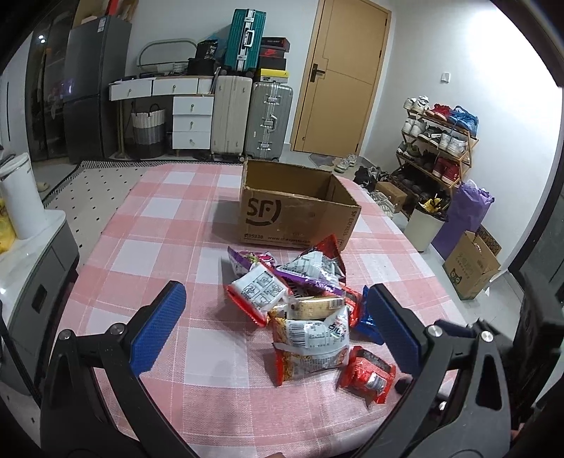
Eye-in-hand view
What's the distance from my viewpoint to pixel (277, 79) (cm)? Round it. 195 centimetres
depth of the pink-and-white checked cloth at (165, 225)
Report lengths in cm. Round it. 50 centimetres
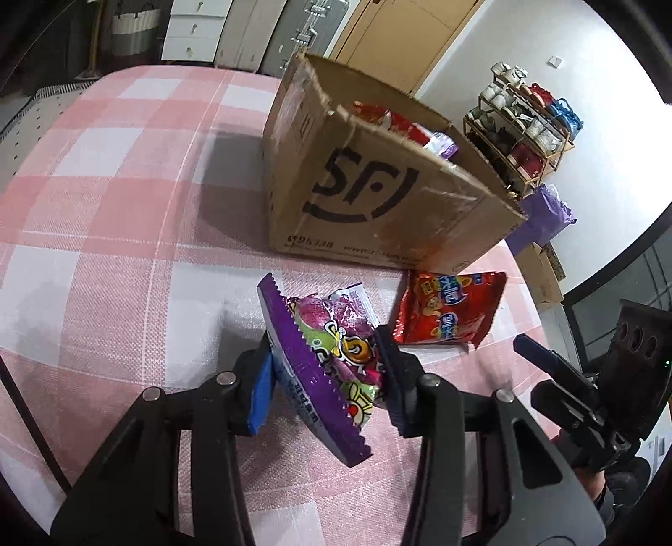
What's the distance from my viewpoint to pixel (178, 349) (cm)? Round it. 12 centimetres
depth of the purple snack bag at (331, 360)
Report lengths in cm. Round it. 10 centimetres
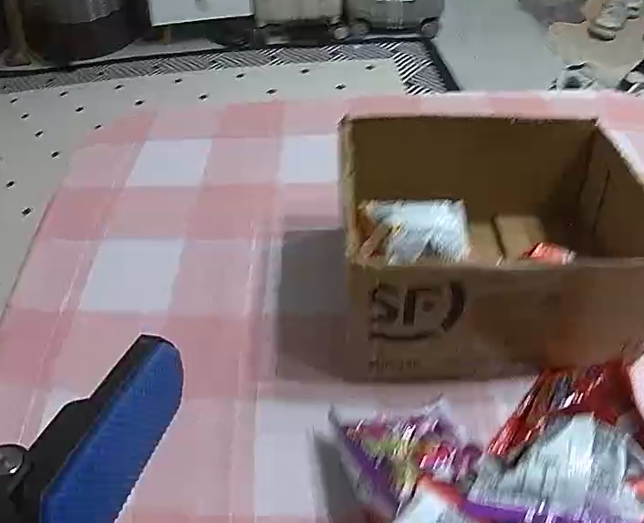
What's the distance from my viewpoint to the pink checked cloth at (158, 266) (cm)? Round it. 56 centimetres
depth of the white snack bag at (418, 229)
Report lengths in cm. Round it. 46 centimetres
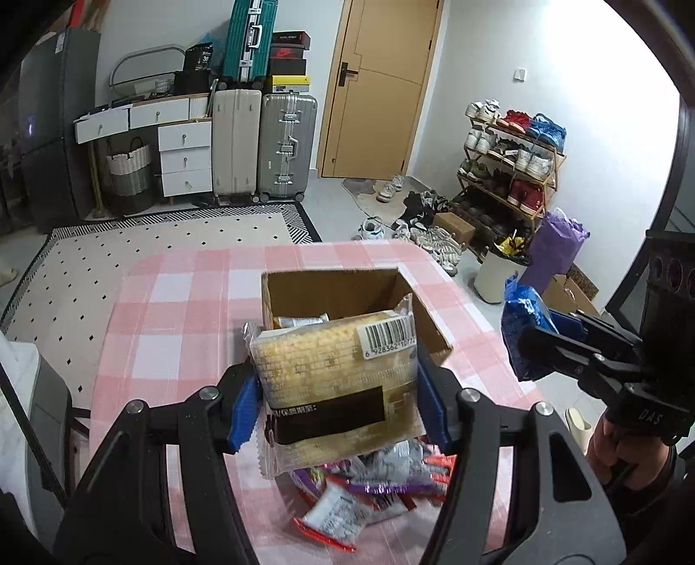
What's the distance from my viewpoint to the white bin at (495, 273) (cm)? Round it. 164 centimetres
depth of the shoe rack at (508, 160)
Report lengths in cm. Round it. 175 centimetres
